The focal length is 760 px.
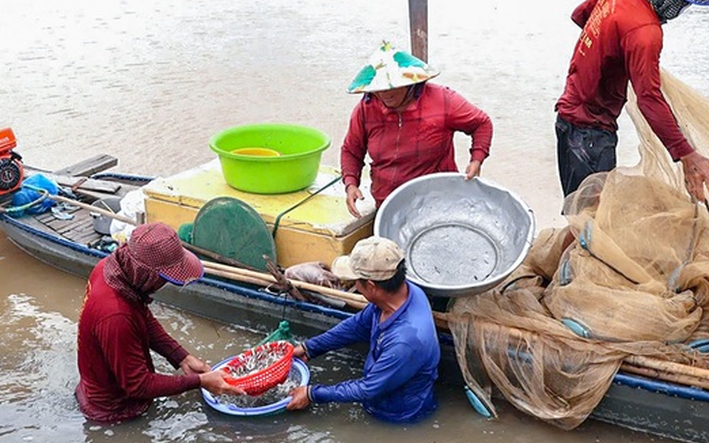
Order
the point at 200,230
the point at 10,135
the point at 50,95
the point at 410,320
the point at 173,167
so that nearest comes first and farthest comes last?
1. the point at 410,320
2. the point at 200,230
3. the point at 10,135
4. the point at 173,167
5. the point at 50,95

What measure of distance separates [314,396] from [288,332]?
0.70 metres

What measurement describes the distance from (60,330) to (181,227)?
1213mm

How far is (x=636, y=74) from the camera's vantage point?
3949mm

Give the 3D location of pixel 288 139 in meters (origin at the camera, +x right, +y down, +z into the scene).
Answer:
(-0.47, -0.58, 5.34)

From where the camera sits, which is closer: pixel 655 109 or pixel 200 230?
pixel 655 109

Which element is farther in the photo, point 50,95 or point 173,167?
point 50,95

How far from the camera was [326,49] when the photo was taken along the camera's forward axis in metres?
14.6

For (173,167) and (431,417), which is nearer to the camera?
(431,417)

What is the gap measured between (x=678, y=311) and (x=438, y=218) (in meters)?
1.40

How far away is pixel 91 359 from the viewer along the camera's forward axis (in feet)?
12.1

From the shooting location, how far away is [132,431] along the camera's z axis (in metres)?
4.16

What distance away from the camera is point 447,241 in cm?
446

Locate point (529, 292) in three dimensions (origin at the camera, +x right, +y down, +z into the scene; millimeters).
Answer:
(968, 395, 4224)

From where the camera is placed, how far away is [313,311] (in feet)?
14.8

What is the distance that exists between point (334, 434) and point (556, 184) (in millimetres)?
4453

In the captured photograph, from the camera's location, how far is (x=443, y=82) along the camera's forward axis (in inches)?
489

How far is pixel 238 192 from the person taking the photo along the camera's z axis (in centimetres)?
498

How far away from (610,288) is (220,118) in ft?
24.3

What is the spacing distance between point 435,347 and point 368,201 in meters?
1.39

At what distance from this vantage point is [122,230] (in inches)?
212

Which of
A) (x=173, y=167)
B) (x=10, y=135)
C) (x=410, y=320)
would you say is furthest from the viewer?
(x=173, y=167)

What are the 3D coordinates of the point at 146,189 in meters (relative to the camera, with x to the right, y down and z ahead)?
(-1.42, -0.22, 5.16)
